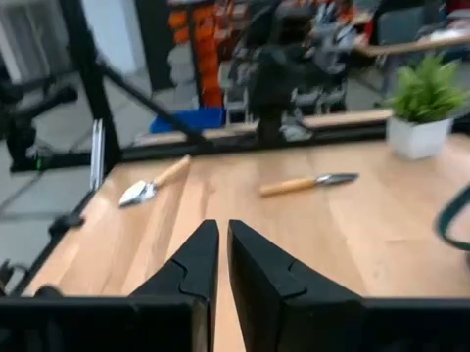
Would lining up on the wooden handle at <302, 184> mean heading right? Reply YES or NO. YES
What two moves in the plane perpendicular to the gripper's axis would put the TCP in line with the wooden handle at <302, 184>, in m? The in-plane displacement from the gripper axis to the wooden handle at <302, 184> amounts to 0.171 m right and 0.134 m down.
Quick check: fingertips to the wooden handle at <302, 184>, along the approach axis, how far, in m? Measured along the approach axis, the fingertips are short of the wooden handle at <302, 184> by 0.379 m.
